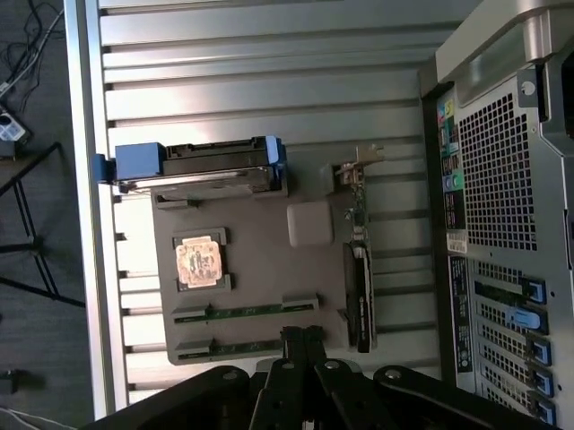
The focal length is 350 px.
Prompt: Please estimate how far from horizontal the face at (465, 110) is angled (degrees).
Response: 89 degrees.

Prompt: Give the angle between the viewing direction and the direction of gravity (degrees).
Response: 2 degrees.

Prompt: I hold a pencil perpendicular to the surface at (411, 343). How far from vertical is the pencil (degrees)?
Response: 0 degrees.

